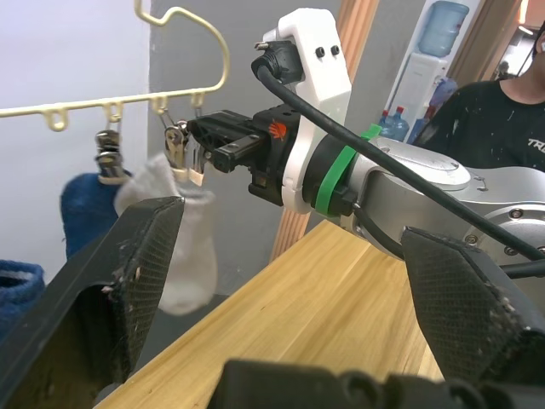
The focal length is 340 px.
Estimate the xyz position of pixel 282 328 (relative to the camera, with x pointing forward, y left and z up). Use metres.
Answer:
(0.400, -0.015, -0.149)

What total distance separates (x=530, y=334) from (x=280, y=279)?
41.3cm

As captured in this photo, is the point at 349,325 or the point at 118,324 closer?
the point at 118,324

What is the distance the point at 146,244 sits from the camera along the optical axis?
2.79 inches

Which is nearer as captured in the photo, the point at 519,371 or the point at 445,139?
the point at 519,371

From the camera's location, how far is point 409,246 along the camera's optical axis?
10.3cm

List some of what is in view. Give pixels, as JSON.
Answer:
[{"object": "light grey sock", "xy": [188, 247]}]

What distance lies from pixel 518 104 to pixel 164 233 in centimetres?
108.0

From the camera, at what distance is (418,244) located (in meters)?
0.098

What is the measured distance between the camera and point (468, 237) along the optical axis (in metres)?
0.170

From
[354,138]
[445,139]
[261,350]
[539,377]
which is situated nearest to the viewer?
[539,377]

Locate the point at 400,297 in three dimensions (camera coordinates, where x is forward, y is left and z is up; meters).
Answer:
(0.485, -0.191, -0.137)

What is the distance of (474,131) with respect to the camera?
2.969 feet

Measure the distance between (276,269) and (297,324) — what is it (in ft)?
0.296

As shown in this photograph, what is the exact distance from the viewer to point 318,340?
0.396 meters

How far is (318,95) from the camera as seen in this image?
16.9 centimetres

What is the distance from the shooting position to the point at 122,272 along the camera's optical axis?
0.062m

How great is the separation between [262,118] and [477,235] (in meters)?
0.135
